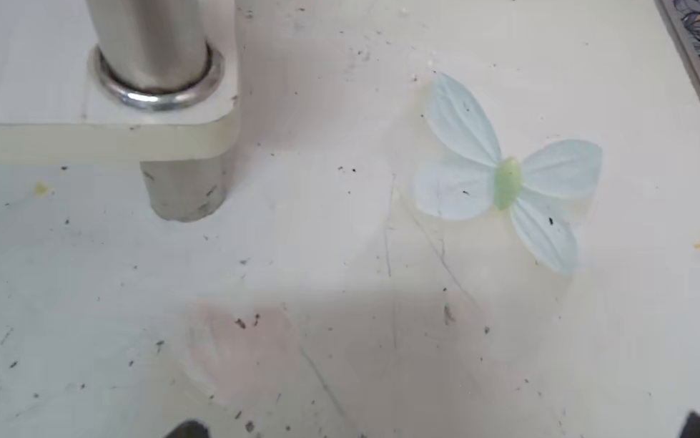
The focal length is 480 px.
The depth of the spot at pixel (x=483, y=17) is 28 centimeters.
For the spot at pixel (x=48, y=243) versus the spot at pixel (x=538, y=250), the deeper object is the spot at pixel (x=538, y=250).
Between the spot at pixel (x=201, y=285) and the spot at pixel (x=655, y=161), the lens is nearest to the spot at pixel (x=201, y=285).
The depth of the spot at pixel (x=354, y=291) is 20 centimeters.
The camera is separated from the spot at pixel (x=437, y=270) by 20 centimeters.
